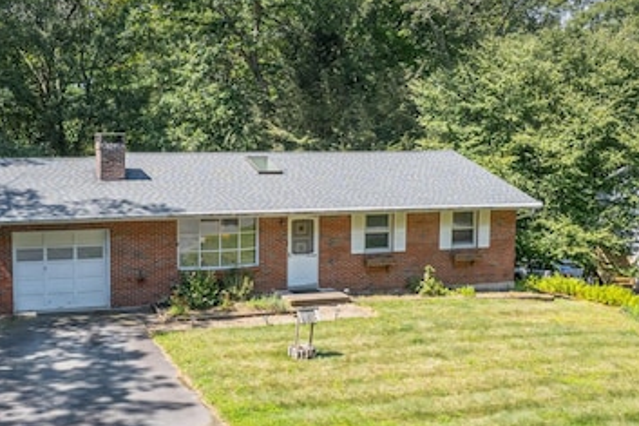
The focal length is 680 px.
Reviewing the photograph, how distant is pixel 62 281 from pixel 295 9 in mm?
16791

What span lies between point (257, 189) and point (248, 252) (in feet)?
5.86

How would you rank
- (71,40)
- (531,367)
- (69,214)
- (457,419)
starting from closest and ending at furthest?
(457,419), (531,367), (69,214), (71,40)

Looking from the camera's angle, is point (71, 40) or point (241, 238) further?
point (71, 40)

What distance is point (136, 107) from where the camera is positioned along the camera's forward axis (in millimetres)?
28995

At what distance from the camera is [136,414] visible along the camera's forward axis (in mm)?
9444

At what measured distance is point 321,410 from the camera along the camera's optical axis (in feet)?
31.5

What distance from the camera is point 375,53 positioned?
32.5m

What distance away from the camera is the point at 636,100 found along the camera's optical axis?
993 inches

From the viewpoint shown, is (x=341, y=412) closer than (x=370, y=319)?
Yes

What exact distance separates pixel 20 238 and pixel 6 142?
11894 millimetres

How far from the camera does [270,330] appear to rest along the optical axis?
1423 cm

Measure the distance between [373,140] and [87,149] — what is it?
12.7 meters

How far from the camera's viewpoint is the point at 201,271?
16985 mm

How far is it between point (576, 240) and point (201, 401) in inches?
593

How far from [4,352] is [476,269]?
13.1 m

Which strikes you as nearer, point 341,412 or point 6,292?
point 341,412

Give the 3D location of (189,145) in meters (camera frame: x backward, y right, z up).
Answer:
(-28.01, -5.48, 2.81)

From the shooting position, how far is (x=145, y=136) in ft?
92.9

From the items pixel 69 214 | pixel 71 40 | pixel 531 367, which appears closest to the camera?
pixel 531 367

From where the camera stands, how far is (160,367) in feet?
38.4

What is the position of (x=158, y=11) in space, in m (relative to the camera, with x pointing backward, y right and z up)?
(-29.89, -7.26, 9.04)

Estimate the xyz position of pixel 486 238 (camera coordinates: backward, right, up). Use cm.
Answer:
(-2019, 466, -72)
